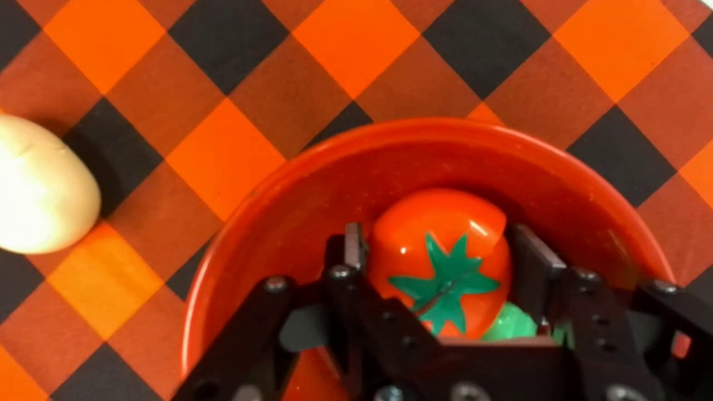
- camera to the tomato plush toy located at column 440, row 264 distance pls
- 142 mm.
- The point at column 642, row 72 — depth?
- 173 mm.
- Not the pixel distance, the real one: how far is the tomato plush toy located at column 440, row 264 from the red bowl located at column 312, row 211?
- 50 mm.
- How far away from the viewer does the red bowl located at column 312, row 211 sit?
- 150 mm.
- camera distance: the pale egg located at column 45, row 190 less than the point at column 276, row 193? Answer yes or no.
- No.
